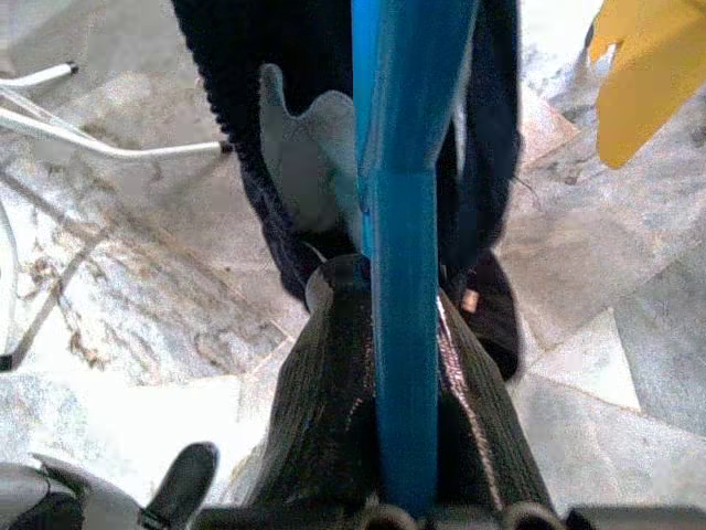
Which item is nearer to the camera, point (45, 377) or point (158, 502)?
point (158, 502)

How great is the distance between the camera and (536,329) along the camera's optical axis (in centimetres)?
71.5

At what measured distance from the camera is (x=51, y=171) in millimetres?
945

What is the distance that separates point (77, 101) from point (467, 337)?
1233mm

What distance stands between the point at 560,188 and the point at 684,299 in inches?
10.60

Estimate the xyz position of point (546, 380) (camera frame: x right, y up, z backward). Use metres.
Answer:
(0.294, -0.183, -0.681)

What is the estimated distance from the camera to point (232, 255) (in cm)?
81.1

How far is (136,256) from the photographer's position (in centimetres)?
82.8

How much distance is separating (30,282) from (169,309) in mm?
290

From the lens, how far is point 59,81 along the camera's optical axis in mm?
1072

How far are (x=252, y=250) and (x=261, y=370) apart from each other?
0.221 m

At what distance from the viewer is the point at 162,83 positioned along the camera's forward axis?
1031mm

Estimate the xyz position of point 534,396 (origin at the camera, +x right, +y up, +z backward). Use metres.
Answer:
(0.272, -0.205, -0.672)

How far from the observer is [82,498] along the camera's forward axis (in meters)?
0.395

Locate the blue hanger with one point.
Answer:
[403,253]

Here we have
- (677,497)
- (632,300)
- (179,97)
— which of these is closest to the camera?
(677,497)

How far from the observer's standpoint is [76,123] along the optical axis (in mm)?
1001
